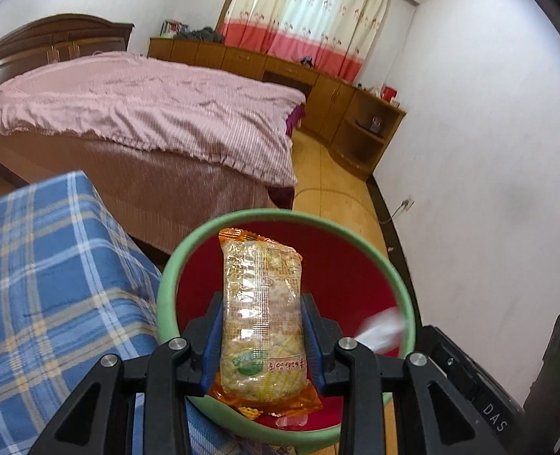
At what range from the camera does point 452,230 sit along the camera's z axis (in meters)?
0.913

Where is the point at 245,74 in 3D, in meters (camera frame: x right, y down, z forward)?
(-0.383, -1.820, 2.393)

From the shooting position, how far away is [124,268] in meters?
0.194

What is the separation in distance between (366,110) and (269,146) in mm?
1968

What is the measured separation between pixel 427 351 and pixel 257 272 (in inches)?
5.38

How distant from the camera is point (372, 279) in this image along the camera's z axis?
266 millimetres

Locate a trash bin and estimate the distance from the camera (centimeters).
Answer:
(166, 284), 15.9 centimeters

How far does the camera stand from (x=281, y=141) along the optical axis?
2.092 feet

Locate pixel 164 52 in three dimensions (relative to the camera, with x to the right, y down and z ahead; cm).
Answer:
(-146.6, -233.9, 221.6)

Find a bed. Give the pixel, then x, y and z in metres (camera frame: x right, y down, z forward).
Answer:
(145, 110), at (-0.404, -0.366, 0.579)

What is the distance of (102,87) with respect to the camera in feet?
2.604

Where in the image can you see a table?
(37,275)

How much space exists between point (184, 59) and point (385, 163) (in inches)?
104.32

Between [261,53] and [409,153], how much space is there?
2017 mm

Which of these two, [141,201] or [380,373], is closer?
[380,373]

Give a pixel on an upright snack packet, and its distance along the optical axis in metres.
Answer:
(262,326), 0.097 metres

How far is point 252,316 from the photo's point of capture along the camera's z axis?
0.100 metres

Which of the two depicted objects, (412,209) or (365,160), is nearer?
(412,209)

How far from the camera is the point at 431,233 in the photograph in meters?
1.074

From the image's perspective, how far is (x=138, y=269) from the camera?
0.758ft

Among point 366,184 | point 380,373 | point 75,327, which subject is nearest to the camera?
point 380,373
